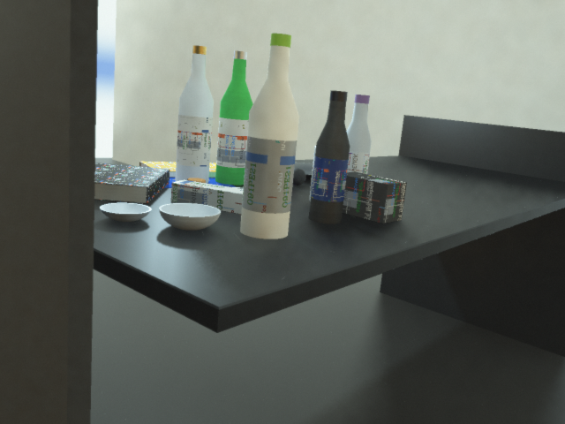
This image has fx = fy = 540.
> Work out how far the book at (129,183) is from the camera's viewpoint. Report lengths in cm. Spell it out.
Ninety-eight centimetres
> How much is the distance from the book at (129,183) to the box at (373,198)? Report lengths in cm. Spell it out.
Forty-five centimetres
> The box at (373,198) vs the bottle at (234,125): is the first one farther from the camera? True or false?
False
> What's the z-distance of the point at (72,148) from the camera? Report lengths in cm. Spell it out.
Thirty-eight centimetres
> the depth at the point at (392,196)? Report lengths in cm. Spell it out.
One hundred centimetres
